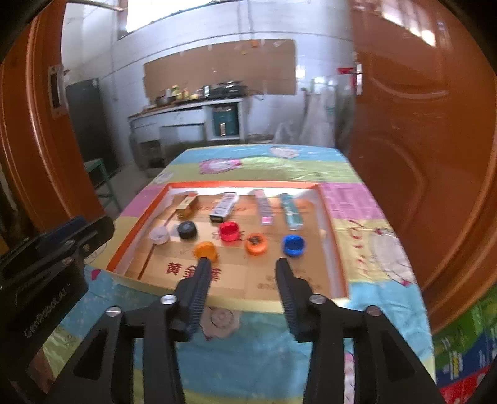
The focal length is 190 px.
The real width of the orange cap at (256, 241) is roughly 3 cm.
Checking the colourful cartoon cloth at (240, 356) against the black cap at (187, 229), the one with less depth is the colourful cartoon cloth.
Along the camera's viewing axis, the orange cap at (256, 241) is 25 cm out.
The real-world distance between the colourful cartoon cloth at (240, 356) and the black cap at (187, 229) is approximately 19 cm.
